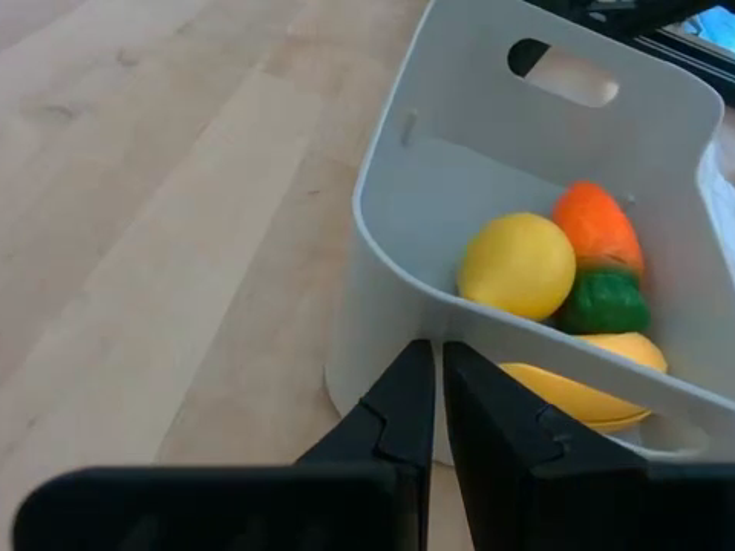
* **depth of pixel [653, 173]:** 9 in
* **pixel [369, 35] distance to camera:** 13 in
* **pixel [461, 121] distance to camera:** 10 in
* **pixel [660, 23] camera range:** 16 in
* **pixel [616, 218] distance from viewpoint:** 8 in
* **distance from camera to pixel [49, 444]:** 6 in
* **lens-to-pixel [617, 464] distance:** 2 in
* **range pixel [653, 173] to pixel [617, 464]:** 9 in
